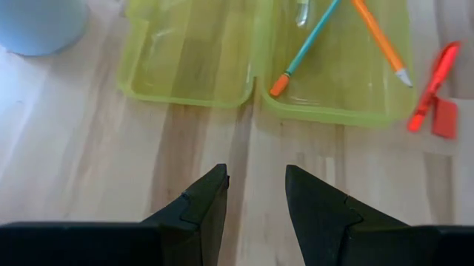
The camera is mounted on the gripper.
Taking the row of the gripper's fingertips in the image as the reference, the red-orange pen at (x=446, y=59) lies above it.
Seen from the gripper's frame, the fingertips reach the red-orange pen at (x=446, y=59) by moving 9 in right, 2 in up and 8 in forward.
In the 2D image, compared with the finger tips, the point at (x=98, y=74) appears higher.
